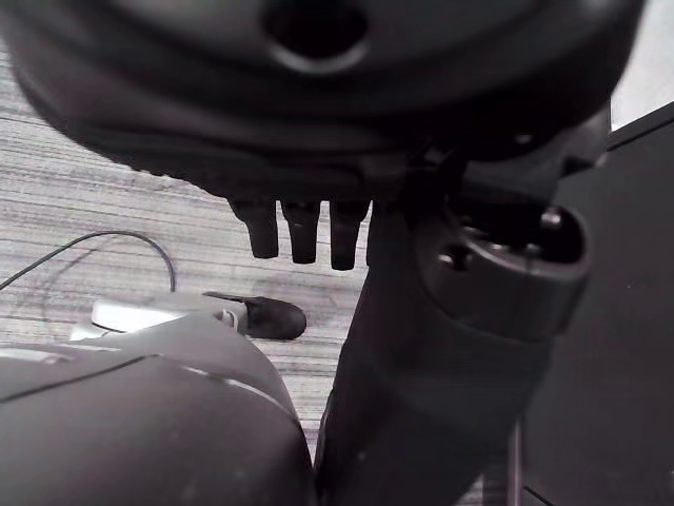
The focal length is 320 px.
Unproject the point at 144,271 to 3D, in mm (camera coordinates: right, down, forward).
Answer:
(-356, 14, 590)

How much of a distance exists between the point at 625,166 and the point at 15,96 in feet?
3.09

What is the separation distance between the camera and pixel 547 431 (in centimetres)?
36.7

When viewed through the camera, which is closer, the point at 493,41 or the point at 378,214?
the point at 493,41

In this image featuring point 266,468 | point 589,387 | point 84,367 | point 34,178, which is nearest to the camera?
point 266,468

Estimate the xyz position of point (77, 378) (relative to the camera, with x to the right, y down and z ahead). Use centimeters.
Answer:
(-8.2, 3.6, 10.0)

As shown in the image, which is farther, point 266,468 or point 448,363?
point 266,468

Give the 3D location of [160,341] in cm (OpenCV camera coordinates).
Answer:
(-8.0, 3.5, 14.5)

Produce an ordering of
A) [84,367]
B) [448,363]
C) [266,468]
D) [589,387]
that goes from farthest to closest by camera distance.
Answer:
[589,387], [84,367], [266,468], [448,363]

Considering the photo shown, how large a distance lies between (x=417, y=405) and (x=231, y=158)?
0.208 ft

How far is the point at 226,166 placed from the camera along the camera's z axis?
61 millimetres

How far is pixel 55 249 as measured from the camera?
0.56m

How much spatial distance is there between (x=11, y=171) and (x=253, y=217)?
73.0cm

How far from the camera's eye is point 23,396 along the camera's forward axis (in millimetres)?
89

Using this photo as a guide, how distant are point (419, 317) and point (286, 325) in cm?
50.8

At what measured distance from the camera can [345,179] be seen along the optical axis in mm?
63

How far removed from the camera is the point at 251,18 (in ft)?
0.13

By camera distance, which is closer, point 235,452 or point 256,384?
point 235,452

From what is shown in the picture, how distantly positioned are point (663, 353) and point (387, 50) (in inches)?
14.05

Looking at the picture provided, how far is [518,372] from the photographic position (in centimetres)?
6.2

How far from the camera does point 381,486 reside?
86mm

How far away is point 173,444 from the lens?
0.08m

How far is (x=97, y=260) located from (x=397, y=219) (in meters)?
0.68
